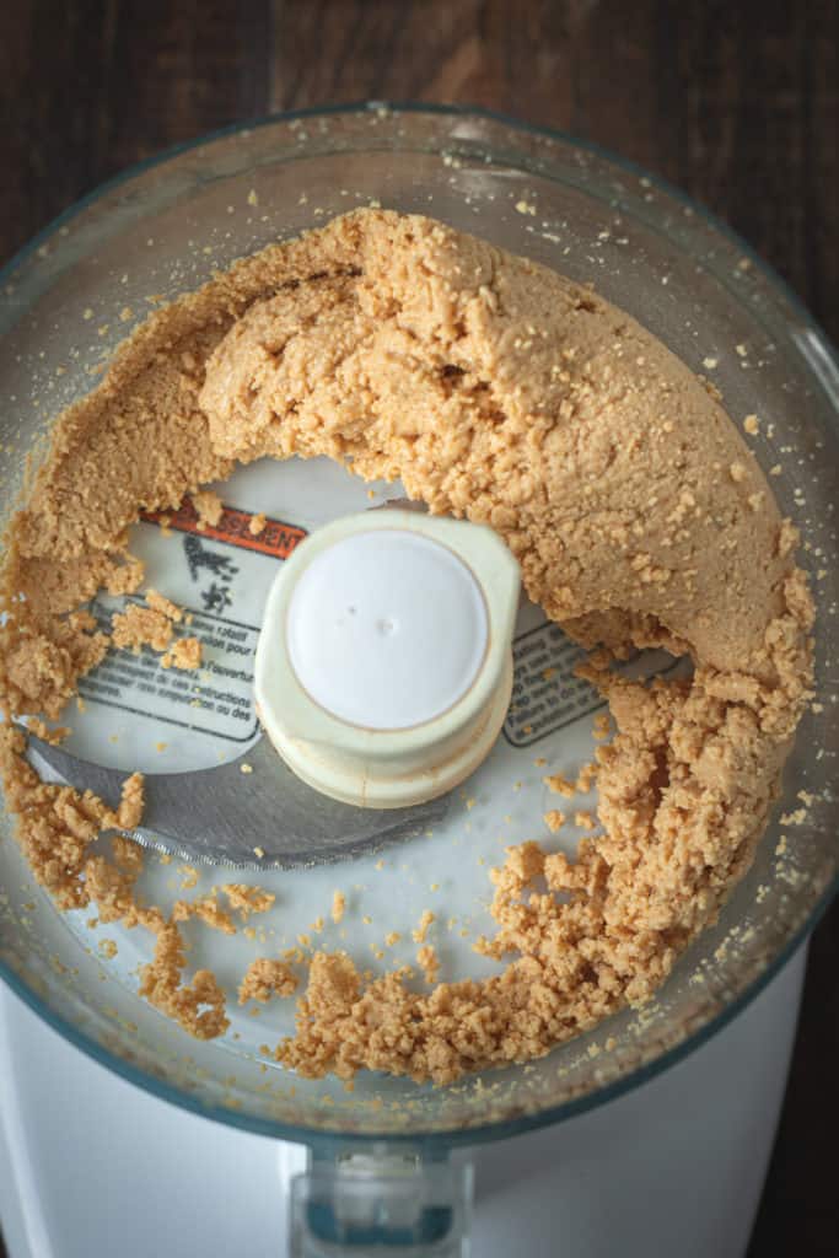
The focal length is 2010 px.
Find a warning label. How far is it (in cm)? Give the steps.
Position in the image: (213, 618)
Edge pixels: (162, 721), (238, 510)
Size in the image = sqrt((238 - 162)^2 + (721 - 510)^2) = 224 px
Actual size: about 5.2 cm
Distance from the camera = focal length * actual size / size in the image = 2010 * 5.2 / 224 = 46.7 cm
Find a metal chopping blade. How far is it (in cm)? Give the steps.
Position in the image: (245, 810)
Edge pixels: (33, 762), (436, 822)
Size in the image = sqrt((436 - 33)^2 + (822 - 762)^2) = 407 px
Actual size: about 9.2 cm
Distance from the camera = focal length * actual size / size in the image = 2010 * 9.2 / 407 = 45.4 cm
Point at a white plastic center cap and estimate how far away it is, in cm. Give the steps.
Position in the image: (387, 654)
Edge pixels: (343, 800), (433, 516)
Size in the image = sqrt((433 - 343)^2 + (800 - 516)^2) = 298 px
Actual size: about 6.2 cm
Distance from the camera = focal length * actual size / size in the image = 2010 * 6.2 / 298 = 41.8 cm
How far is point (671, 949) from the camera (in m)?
0.44
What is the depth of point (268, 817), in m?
0.46
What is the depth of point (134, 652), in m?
0.47
